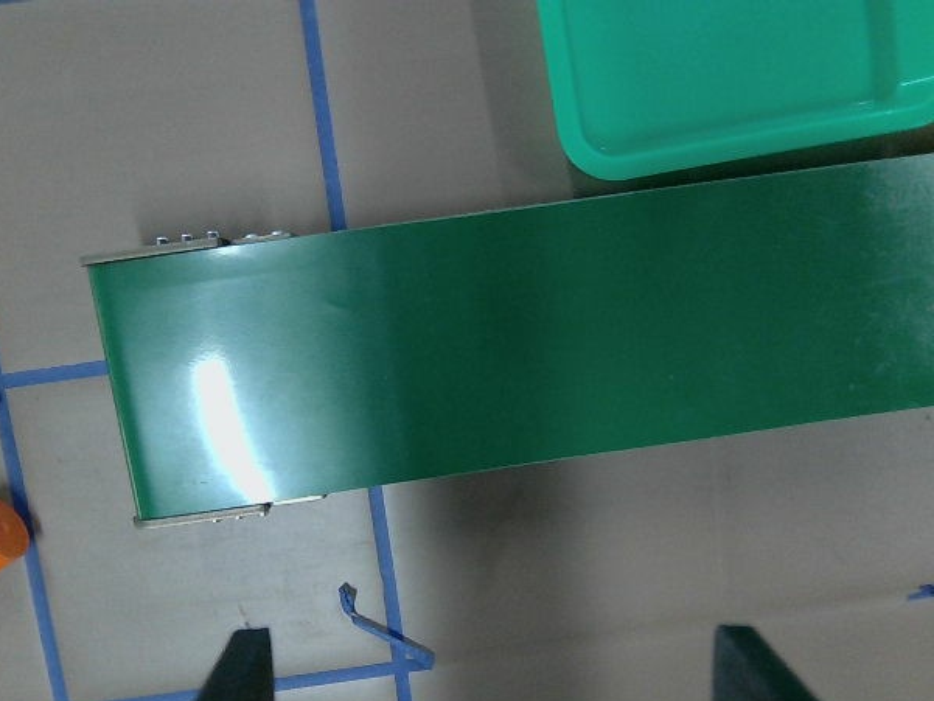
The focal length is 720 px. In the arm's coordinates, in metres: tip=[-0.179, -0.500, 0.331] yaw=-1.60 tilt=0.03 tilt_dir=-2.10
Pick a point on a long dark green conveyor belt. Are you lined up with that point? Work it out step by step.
Long dark green conveyor belt: pixel (473, 342)
Where the gripper would land: (451, 422)
Error right in the picture ~ 0.014 m
Error up in the picture ~ 0.046 m
Picture right, in the arm's axes = (cos(yaw), sin(yaw)) = (cos(-1.60), sin(-1.60)) = (-0.029, -1.000)
Picture up, in the arm's axes = (-sin(yaw), cos(yaw)) = (1.000, -0.029)
Move = error right * picture right + error up * picture up = 0.014 * (-0.029, -1.000) + 0.046 * (1.000, -0.029) = (0.046, -0.015) m
Goal = tip + move = (-0.179, -0.500) + (0.046, -0.015) = (-0.133, -0.515) m
Length of the move = sqrt(0.046**2 + (-0.015)**2) = 0.048 m
Lined up (within 0.02 m)? 0.048 >= 0.02, so no
